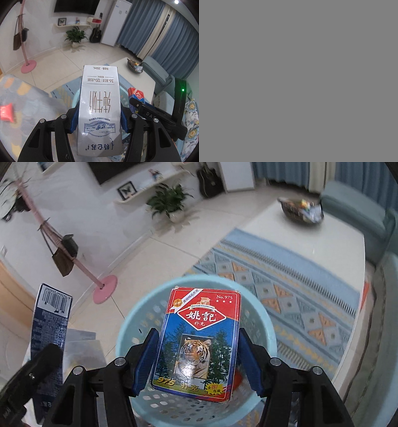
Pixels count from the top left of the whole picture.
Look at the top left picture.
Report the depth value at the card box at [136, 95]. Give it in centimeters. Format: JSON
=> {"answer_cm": 20.9}
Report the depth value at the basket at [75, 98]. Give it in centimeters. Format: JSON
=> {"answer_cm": 26.1}
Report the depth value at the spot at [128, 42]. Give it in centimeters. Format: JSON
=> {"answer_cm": 219.5}
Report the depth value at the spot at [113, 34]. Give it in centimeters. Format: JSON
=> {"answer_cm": 202.9}
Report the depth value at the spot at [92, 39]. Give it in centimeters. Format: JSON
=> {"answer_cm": 206.1}
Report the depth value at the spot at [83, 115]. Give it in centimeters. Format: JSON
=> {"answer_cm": 9.0}
